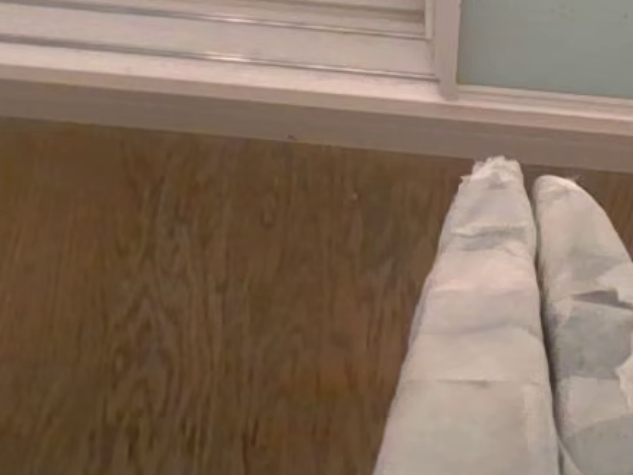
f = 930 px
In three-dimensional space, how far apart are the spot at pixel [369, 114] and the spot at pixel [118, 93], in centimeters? Straight line: 21.9 cm.
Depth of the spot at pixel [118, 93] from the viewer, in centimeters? About 83.9 cm.
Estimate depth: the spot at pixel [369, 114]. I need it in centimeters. It's 80.7 cm away.
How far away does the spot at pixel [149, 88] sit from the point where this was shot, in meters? Roughly 0.828 m.
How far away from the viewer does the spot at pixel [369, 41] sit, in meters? Somewhere near 0.810 m.
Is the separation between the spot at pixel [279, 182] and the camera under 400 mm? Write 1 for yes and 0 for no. 0
